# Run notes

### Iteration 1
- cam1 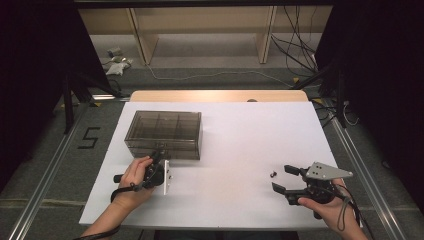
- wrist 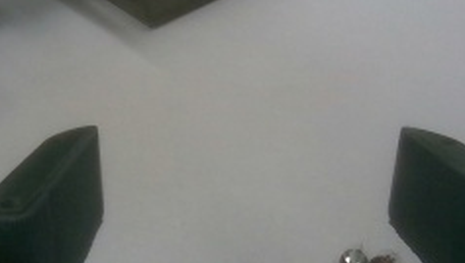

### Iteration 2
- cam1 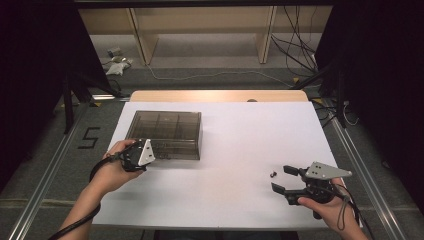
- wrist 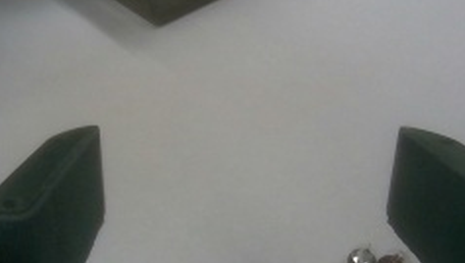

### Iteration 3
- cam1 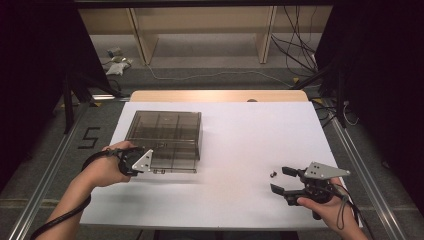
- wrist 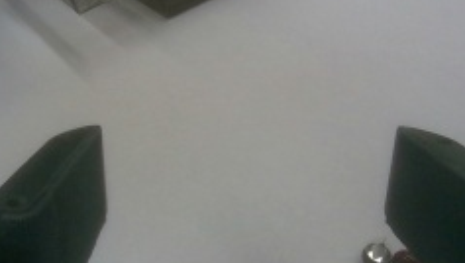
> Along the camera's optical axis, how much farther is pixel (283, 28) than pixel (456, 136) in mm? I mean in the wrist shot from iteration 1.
92 mm
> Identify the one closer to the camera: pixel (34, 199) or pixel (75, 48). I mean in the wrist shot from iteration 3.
pixel (34, 199)
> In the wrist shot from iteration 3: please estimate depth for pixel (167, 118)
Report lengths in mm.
259 mm
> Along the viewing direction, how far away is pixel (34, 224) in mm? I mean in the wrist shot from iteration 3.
64 mm
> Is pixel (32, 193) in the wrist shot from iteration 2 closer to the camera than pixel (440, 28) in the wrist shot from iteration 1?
yes
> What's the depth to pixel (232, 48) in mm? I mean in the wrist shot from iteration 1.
317 mm
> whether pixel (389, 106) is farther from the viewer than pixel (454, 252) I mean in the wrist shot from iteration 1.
yes
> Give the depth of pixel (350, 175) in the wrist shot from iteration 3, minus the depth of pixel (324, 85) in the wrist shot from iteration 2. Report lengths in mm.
-59 mm
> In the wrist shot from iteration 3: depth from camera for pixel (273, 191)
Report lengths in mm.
214 mm
